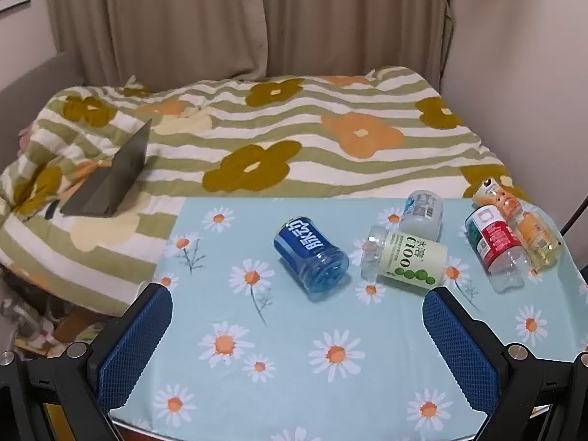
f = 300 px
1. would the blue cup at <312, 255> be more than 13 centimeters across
No.
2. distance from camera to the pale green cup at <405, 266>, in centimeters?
About 34.6 centimeters.
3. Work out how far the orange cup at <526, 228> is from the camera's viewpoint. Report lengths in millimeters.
About 383 millimeters.
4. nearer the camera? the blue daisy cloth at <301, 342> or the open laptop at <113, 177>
The blue daisy cloth.
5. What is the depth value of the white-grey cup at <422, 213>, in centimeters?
About 39.6 centimeters.
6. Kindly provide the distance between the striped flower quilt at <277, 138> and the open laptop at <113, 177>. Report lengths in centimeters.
About 52.9 centimeters.
